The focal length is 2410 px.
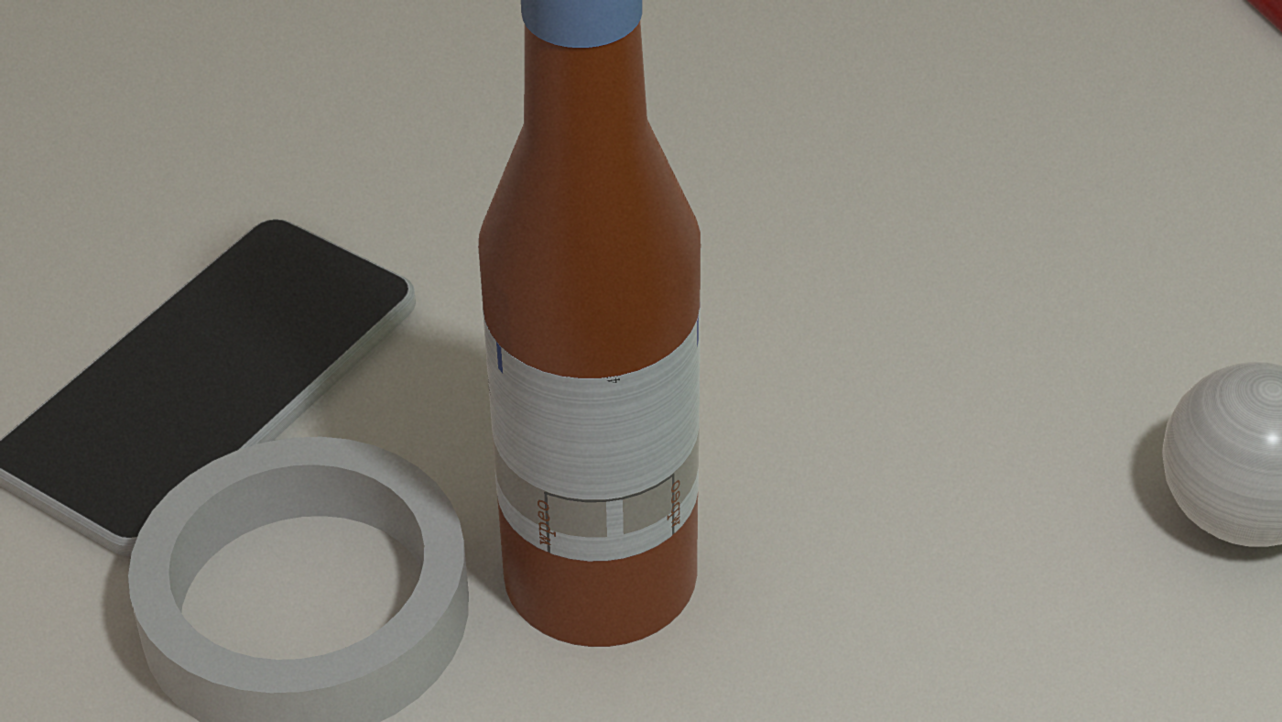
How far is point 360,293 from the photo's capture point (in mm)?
824

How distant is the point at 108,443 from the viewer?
2.544 feet

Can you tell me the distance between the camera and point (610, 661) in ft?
2.37

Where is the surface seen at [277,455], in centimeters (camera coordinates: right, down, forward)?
(-11.3, 2.9, 74.9)

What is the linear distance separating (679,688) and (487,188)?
236mm

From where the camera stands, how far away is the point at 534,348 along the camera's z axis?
0.64m

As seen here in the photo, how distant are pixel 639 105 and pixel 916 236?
0.871ft

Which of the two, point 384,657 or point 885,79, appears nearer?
point 384,657

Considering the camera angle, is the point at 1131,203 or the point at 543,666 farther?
the point at 1131,203

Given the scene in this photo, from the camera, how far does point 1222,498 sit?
0.72m

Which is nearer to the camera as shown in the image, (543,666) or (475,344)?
(543,666)

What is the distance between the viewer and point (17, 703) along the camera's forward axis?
2.337 ft

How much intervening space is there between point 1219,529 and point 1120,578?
34 millimetres

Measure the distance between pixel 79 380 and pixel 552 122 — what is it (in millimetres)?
261

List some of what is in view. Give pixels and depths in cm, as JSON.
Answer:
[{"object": "ball", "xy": [1230, 453], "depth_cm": 71.5}]

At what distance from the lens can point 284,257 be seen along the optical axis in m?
0.84

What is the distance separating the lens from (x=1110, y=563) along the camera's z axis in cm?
74.6

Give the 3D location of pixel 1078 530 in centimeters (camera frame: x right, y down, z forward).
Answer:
(13.7, 5.3, 75.6)
